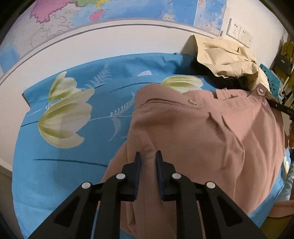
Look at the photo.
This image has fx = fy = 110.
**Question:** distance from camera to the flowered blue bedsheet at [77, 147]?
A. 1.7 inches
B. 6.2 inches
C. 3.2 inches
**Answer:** B

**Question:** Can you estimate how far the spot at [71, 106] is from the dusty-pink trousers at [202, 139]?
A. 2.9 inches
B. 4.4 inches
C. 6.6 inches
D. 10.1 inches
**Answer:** D

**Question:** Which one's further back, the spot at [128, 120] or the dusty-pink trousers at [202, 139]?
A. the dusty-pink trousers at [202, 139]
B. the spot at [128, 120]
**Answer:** B

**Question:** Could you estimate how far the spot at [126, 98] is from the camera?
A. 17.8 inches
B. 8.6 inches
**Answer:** B

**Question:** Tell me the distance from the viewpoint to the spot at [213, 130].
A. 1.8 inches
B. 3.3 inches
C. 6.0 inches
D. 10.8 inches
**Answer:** C

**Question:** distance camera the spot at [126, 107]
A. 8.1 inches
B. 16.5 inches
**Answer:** A

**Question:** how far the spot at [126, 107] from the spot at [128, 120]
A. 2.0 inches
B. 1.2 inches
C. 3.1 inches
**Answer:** B

